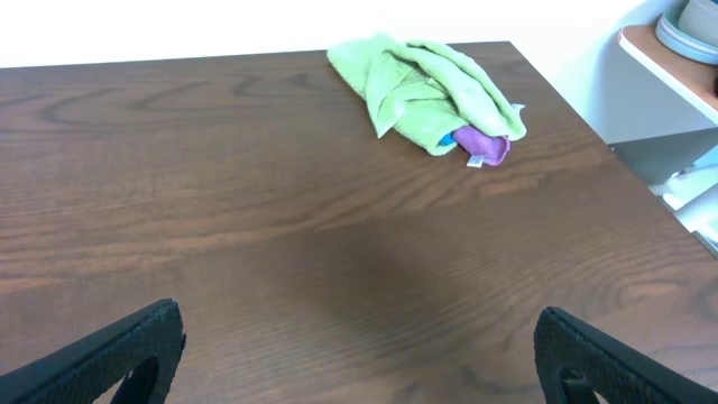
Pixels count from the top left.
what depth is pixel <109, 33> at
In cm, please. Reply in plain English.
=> The estimated depth of pixel <109, 33> from the camera is 52.7 cm.
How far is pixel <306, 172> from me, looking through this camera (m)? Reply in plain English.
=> Measured from the camera, pixel <306, 172> is 0.463 m away.
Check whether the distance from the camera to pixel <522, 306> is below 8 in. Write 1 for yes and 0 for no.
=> 0
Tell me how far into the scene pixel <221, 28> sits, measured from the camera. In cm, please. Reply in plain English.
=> From the lens, pixel <221, 28> is about 57.0 cm away.
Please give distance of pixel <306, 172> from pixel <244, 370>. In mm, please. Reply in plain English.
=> Pixel <244, 370> lies at a distance from pixel <306, 172> of about 237 mm.
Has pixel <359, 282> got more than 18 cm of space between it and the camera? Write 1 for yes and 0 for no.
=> 1
